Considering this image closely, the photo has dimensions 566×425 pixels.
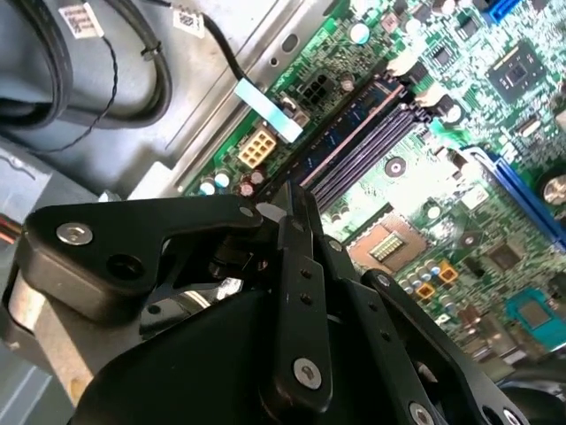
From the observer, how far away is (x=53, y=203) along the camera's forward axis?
17.7cm

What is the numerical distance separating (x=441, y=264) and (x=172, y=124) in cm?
18.8

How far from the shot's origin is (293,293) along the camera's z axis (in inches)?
3.20

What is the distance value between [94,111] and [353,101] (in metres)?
0.131

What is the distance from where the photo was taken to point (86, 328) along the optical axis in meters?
0.065

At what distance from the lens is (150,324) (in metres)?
0.260

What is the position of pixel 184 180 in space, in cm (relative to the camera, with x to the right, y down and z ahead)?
(-5.6, -1.8, 20.0)

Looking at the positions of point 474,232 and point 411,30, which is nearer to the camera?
point 411,30

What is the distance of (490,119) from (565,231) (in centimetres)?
9.3

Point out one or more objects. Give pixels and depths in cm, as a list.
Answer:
- ram (349,124): 15.7 cm

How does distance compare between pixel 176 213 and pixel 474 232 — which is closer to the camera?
pixel 176 213

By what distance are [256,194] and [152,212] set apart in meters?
0.105

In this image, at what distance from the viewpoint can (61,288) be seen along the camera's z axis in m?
0.064

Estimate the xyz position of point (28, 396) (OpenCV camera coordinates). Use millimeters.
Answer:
(-111, 81, 152)

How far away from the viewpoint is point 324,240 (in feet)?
0.406

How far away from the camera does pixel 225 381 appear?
62 millimetres

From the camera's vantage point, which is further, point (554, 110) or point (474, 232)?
point (474, 232)

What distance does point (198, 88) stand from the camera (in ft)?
0.606
